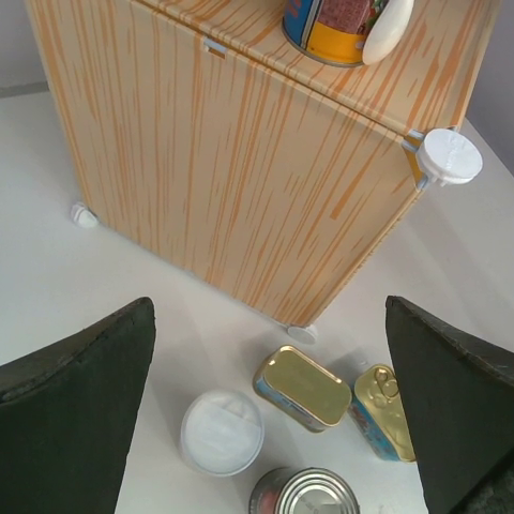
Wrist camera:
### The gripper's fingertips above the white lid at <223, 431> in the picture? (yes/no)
Yes

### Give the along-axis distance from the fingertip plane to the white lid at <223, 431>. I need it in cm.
2.4 cm

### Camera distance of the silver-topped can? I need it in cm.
33.3 cm

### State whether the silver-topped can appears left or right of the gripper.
Right

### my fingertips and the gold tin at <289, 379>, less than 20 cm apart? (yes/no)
No

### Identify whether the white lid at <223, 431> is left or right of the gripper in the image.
Left

